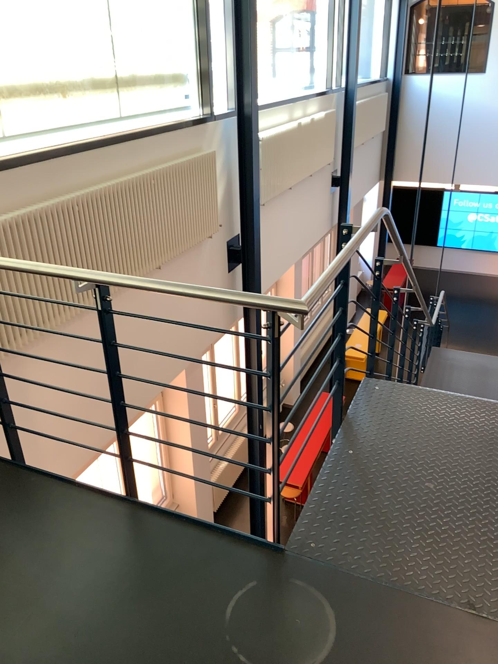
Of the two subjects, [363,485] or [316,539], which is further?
[363,485]

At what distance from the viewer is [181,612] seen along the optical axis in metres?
1.77

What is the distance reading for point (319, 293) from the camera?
1673 mm

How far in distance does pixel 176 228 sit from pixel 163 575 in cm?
318

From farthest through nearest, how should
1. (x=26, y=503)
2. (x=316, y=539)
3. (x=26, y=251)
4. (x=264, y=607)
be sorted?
(x=26, y=251) > (x=26, y=503) > (x=316, y=539) > (x=264, y=607)

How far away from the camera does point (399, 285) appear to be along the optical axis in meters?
3.56

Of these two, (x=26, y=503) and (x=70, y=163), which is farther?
(x=70, y=163)

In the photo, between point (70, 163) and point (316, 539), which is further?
point (70, 163)

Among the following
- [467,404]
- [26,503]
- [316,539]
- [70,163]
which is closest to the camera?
[316,539]

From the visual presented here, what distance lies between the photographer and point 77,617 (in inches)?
69.2

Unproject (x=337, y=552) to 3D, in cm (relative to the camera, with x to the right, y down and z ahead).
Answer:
(32, 81, 196)

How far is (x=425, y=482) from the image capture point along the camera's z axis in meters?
2.27

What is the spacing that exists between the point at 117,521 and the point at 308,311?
116cm

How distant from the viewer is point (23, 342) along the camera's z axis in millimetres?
2906

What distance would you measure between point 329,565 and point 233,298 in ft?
3.35

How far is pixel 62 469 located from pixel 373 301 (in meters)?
2.21

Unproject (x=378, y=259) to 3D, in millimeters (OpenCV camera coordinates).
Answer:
(811, -405, 3400)

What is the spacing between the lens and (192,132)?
470cm

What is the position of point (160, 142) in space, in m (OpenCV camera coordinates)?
(-0.69, -1.45, 4.36)

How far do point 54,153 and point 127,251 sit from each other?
0.84 m

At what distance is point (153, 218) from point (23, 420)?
188 centimetres

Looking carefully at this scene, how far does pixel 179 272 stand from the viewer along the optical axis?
470 cm

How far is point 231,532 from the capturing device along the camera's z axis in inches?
82.0
